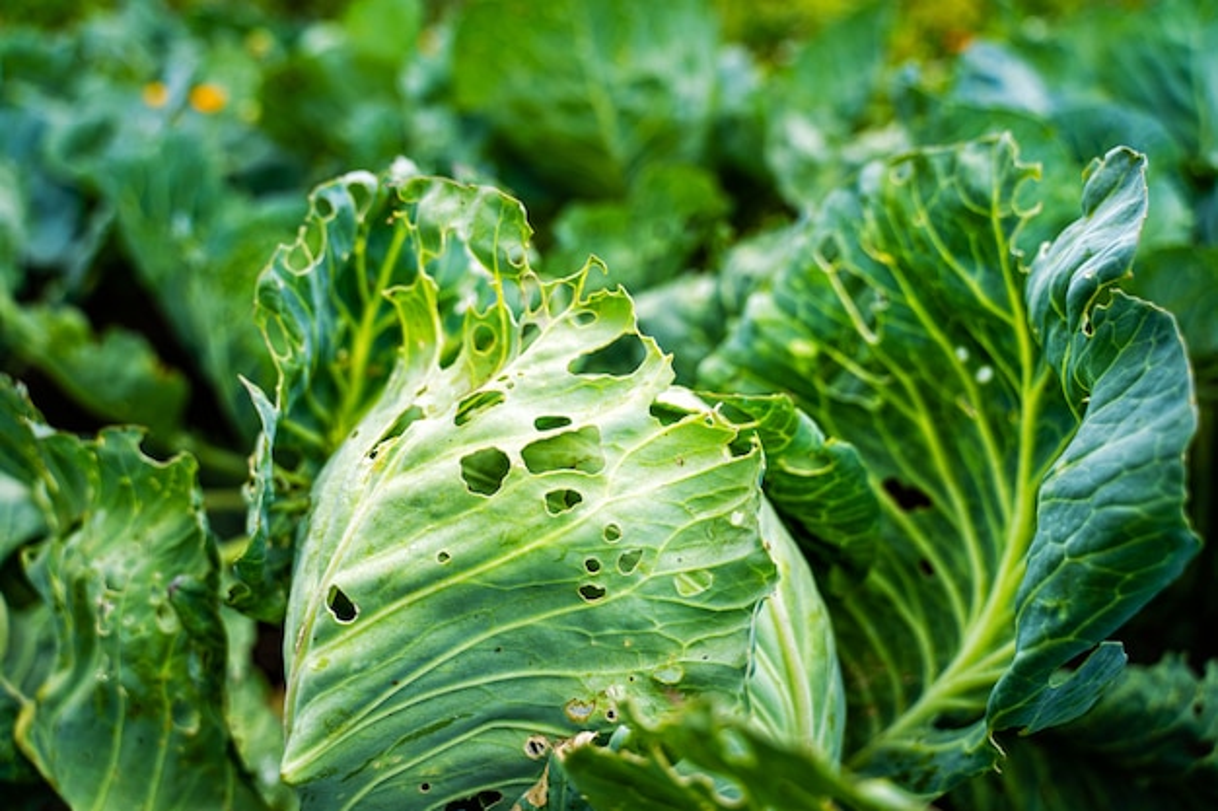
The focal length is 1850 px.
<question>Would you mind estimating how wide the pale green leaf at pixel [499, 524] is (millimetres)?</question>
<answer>208 mm</answer>
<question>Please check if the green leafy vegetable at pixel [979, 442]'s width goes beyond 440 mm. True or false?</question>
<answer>false</answer>
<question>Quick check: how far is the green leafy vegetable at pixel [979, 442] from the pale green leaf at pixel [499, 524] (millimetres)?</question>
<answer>222 mm</answer>
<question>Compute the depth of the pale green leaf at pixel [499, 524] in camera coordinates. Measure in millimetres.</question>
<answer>644 mm</answer>
